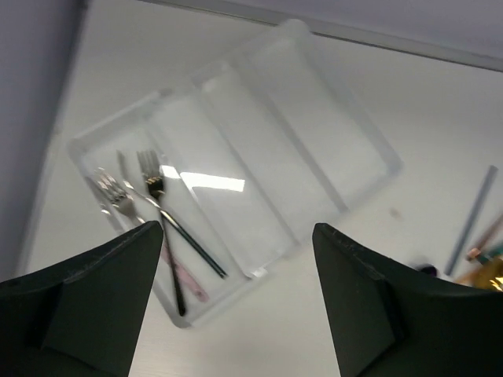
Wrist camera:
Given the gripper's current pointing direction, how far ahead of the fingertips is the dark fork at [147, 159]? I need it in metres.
approx. 0.215 metres
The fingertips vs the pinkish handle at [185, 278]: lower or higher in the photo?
higher
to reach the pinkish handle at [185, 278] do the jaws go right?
no
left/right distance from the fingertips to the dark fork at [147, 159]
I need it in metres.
left by 0.132 metres
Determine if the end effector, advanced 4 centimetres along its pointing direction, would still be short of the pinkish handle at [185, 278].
yes
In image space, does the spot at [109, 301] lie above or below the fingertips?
below
